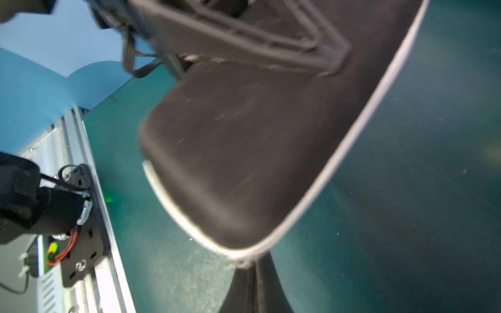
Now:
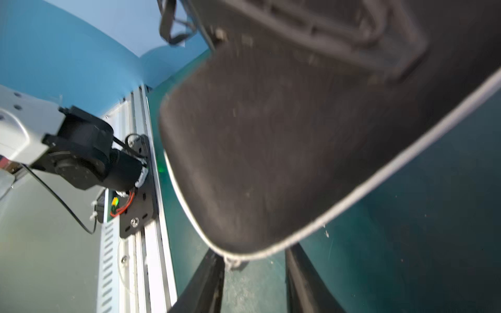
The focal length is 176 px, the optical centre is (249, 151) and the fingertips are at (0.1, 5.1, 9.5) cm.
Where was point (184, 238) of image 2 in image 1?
[143, 267]
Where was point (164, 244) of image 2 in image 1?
[121, 279]
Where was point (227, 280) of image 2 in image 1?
[193, 297]
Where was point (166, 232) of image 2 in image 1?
[121, 266]
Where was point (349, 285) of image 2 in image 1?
[299, 266]
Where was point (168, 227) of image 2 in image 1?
[123, 260]
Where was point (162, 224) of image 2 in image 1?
[116, 258]
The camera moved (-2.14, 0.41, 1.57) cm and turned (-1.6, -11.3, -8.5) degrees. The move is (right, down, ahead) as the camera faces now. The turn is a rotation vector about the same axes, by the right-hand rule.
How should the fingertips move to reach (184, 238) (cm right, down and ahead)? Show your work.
In image 1: (143, 267)
Lens distortion: small
Without the rotation = (143, 267) rotated by (1.6, 11.3, 8.5) degrees = (174, 237)
Shift in x = 174 − 184 = -10 px
Pixels from centre = 174 − 249 = -75 px
Depth = (focal length × move right − pixels from centre × move ahead) / shift = (176 × (-2.14) − (-75) × 1.57) / (-10) = (-376.64 − (-117.75)) / (-10) = -258.89 / (-10) = 25.9 cm
Right of the camera ≈ -9.5 cm
Down from the camera ≈ 11.9 cm
Offset = (right, down, depth) − fingertips = (-9.5, 11.9, 25.9) − (0.1, 5.1, 9.5) = (-9.6, 6.8, 16.4) cm
Between the fingers? no
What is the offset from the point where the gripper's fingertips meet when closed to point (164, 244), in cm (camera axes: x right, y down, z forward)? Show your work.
In image 1: (121, 279)
Lens distortion: small
Without the rotation = (121, 279) rotated by (1.6, 11.3, 8.5) degrees = (155, 242)
Shift in x = 155 − 164 = -9 px, too small to triangulate
Depth ≈ 27.5 cm
Right of the camera ≈ -13.3 cm
Down from the camera ≈ 13.5 cm
Offset = (right, down, depth) − fingertips = (-13.3, 13.5, 27.5) − (0.1, 5.1, 9.5) = (-13.4, 8.4, 18.0) cm
Between the fingers? no
